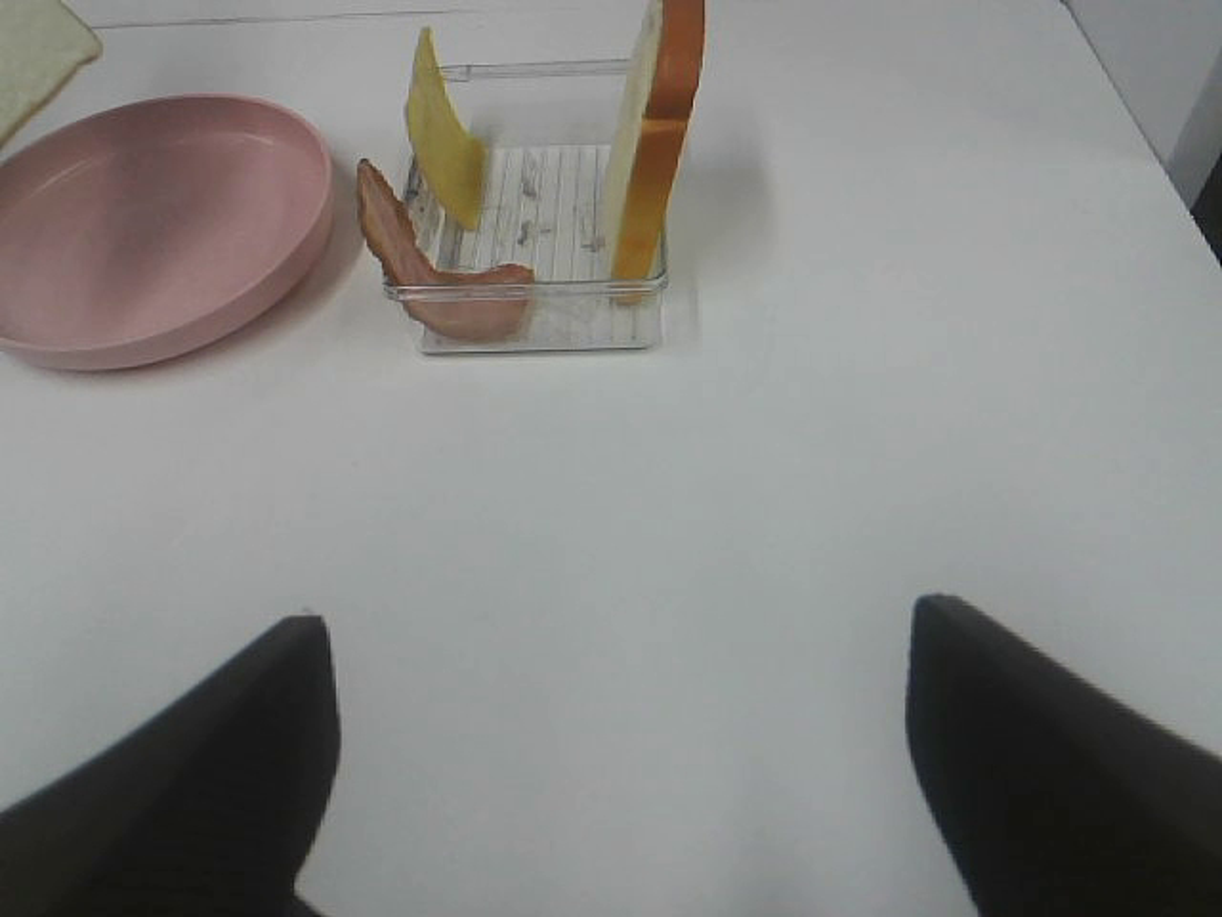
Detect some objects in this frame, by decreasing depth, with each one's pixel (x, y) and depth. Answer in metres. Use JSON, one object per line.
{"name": "pink plate", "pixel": [147, 232], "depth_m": 0.539}
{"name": "bread slice", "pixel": [42, 44], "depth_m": 0.438}
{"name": "bread slice", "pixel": [665, 67], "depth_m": 0.408}

